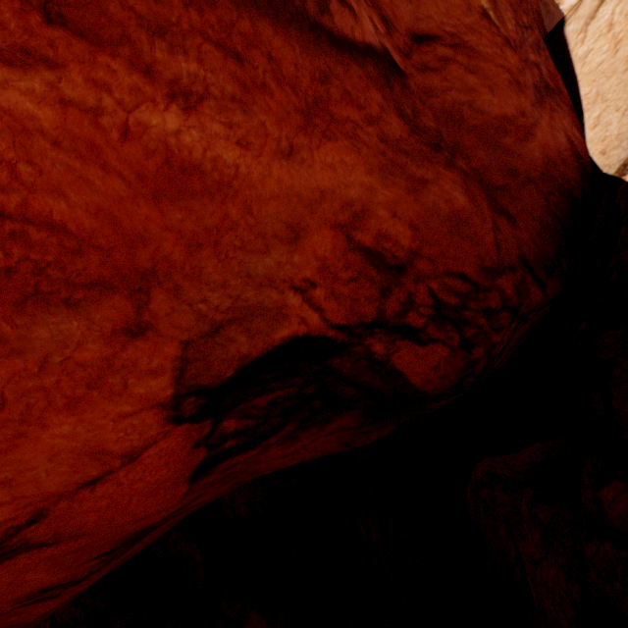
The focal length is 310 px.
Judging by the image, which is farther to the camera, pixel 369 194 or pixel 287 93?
pixel 369 194

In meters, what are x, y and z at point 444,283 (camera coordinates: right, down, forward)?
(1.31, -0.31, 3.17)

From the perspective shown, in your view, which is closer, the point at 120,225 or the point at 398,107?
the point at 120,225

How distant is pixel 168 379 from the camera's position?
215 centimetres

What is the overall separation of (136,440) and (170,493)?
0.92m

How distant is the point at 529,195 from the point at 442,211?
1.67 metres

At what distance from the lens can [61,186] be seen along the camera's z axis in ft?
4.20

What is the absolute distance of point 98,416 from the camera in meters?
1.99

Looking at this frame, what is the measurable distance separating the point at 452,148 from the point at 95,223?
3226 mm

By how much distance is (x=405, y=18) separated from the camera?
3.03 meters

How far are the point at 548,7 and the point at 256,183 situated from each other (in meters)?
9.71

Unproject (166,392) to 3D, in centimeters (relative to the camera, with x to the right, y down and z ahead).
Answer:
(-104, 55, 220)

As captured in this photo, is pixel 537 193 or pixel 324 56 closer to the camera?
pixel 324 56

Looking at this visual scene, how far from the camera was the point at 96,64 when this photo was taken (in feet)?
3.98

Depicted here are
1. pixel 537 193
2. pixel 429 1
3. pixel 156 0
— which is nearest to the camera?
pixel 156 0

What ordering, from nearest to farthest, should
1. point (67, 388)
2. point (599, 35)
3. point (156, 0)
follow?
point (156, 0) → point (67, 388) → point (599, 35)

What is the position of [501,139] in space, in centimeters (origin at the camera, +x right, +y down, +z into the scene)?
(201, -187, 337)

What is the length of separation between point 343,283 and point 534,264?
2.58 m

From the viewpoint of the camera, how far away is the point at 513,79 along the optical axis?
343cm

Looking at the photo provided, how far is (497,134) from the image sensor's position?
334cm

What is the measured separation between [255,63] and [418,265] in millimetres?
2003

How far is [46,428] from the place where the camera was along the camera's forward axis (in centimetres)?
182

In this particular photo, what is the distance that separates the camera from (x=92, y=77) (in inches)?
47.8
